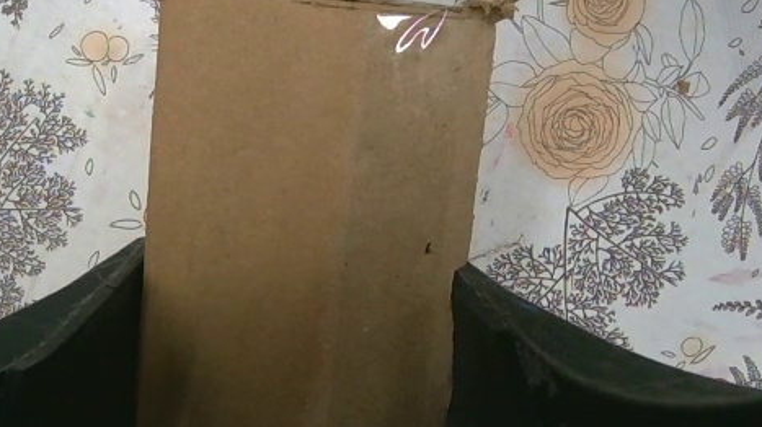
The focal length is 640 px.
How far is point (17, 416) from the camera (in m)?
0.07
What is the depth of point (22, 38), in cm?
21.6
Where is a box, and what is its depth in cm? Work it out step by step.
Position in the image: (317, 119)
Opposite edges: (146, 257), (451, 283)
Span in pixels = sqrt((451 - 146)**2 + (283 - 257)**2) = 306 px
Real span ~ 5.6 cm
Distance = focal length * real span / span in pixels = 640 * 5.6 / 306 = 11.7 cm
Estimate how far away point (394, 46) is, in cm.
11.3
